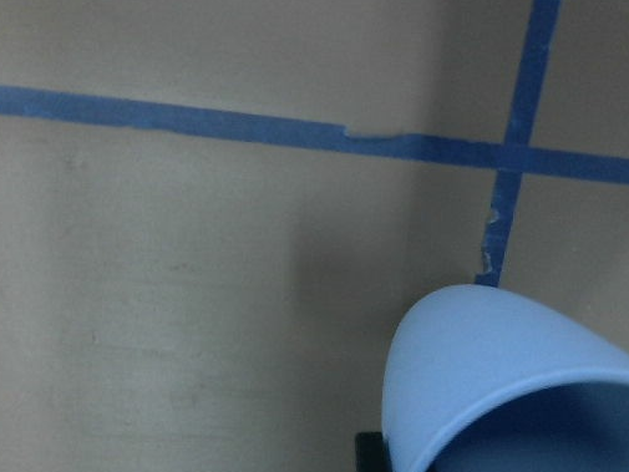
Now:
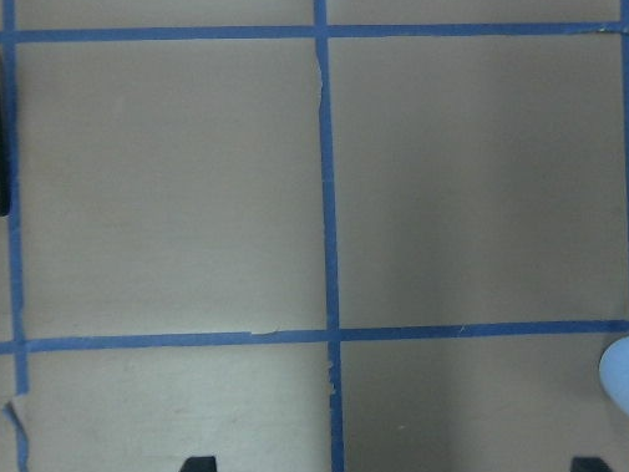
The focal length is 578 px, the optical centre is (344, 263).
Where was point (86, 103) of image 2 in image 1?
out of view
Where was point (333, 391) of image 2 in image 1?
[485, 271]
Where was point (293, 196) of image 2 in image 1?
out of view
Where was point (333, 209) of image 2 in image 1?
out of view
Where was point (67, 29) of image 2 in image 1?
out of view
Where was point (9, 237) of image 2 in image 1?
out of view
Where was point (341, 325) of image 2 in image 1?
[533, 141]
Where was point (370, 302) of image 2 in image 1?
[602, 100]
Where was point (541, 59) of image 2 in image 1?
out of view
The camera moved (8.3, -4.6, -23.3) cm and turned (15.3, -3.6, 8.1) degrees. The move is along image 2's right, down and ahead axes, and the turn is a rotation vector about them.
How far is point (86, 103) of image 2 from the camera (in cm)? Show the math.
In image 1: out of view, so can't triangulate
Depth by eye ≈ 44.5 cm
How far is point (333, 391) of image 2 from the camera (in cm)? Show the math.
In image 1: (485, 271)
Lens distortion: small
Without the rotation = (485, 271) rotated by (-15.3, 3.6, -8.1) degrees = (541, 407)
Disparity in x = 541 - 333 = 208 px
Pixels from centre = 541 - 344 = 197 px
Depth = (focal length × move right - pixels from centre × move ahead) / disparity = (578 × 8.3 - 197 × (-23.3)) / 208 = (4797.4 - (-4590.1)) / 208 = 9387.5 / 208 = 45.1 cm
